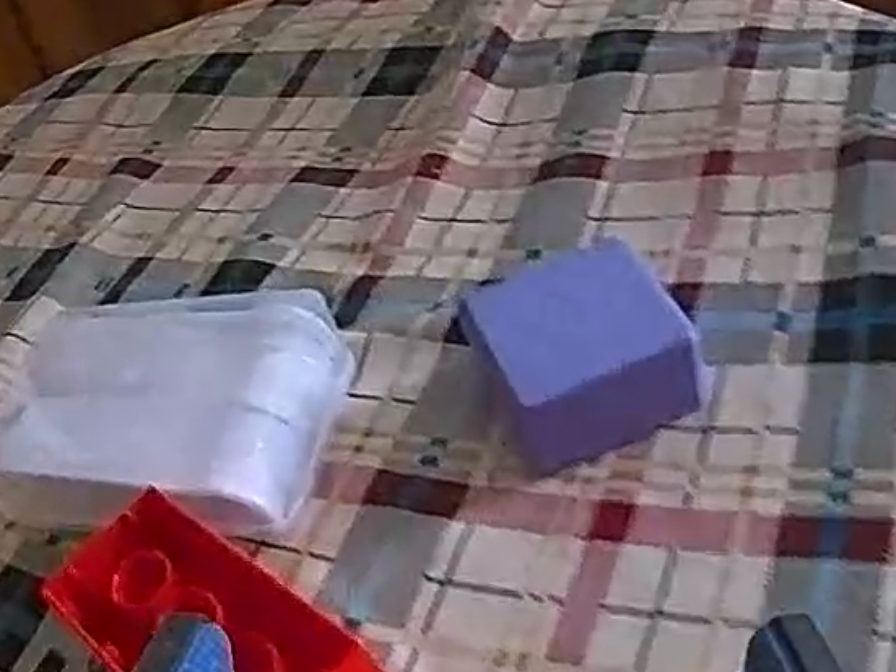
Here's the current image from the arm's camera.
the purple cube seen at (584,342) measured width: 0.039 m
